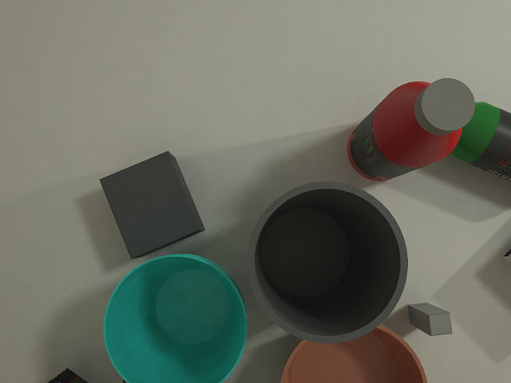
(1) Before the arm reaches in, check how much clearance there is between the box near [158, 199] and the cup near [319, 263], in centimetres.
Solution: around 4 centimeters
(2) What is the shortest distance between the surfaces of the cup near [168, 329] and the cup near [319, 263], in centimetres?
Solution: around 1 centimeter
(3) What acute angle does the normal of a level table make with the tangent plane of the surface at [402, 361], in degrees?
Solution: around 17°
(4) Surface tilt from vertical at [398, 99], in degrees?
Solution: around 25°
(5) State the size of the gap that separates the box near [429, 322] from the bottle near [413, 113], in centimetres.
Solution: around 11 centimeters
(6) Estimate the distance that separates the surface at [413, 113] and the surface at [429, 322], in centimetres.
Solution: around 17 centimeters
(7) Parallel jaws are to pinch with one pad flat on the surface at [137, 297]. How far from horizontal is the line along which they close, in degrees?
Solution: around 13°
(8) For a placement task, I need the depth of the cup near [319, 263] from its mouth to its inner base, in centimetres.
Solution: around 13 centimeters
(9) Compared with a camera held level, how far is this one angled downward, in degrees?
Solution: around 85°
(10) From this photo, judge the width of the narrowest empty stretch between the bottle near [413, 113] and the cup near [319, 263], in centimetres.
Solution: around 3 centimeters
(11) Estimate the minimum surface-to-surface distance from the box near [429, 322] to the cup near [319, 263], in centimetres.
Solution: around 5 centimeters
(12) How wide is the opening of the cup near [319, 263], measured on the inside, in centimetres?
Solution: around 9 centimeters
